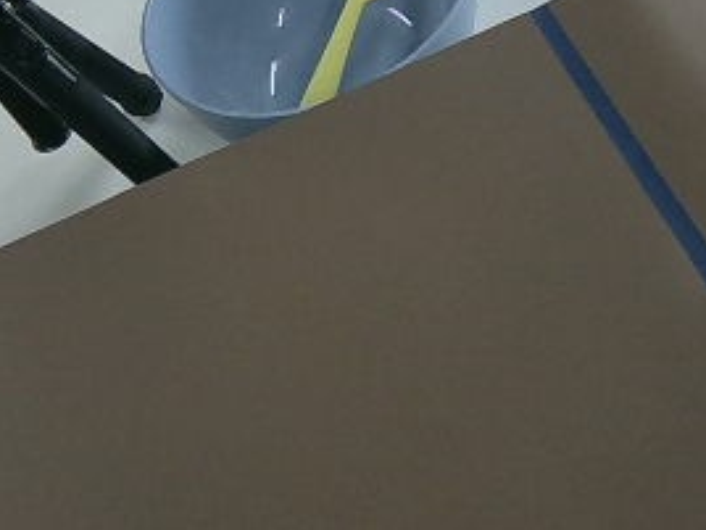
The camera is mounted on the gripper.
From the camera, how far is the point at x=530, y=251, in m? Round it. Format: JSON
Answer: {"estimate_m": 0.53}
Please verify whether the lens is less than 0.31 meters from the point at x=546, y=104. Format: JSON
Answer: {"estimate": false}
